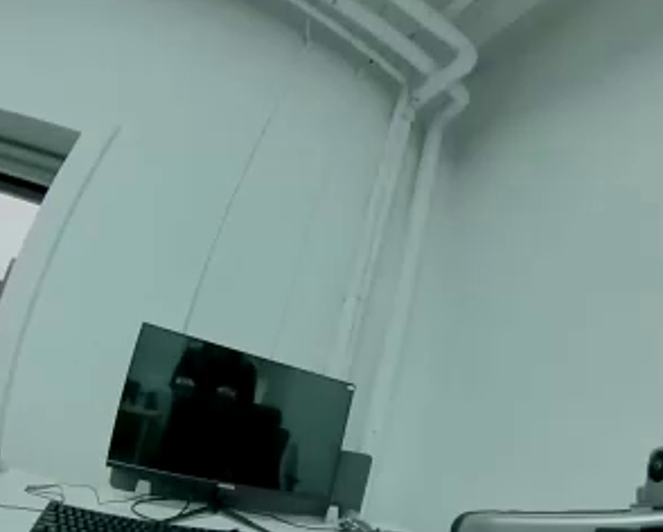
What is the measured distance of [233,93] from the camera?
1397 mm

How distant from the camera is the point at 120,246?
1.039m

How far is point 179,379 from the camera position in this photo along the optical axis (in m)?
0.795

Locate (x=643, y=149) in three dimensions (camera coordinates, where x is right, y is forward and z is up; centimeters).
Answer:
(102.4, 92.7, 47.0)

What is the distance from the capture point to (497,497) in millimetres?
788

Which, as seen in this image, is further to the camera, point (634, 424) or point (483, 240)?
point (483, 240)

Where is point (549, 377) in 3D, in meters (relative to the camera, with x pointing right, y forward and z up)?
(0.654, 0.866, -0.303)

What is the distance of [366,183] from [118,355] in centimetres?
119.2

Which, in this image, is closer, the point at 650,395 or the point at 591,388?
the point at 650,395

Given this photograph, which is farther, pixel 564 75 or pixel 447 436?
pixel 564 75

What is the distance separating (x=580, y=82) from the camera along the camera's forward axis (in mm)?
1303

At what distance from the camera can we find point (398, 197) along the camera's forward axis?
5.274 feet

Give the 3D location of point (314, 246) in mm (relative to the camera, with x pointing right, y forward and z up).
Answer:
(-65, 1356, 75)

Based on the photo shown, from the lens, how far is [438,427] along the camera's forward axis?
3.627 ft

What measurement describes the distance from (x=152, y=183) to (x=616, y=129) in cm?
164.8

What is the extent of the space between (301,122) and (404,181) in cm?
54.1

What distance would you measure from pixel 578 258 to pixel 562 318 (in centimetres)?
21.8

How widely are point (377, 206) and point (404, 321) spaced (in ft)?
1.656

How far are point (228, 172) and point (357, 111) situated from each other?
2.455 feet

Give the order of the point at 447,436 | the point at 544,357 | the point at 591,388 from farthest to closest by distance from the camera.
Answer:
the point at 447,436
the point at 544,357
the point at 591,388

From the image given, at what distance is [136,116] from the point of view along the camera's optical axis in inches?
46.75

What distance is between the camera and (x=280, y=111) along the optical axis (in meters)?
1.477

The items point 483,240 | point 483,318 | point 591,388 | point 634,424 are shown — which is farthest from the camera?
point 483,240
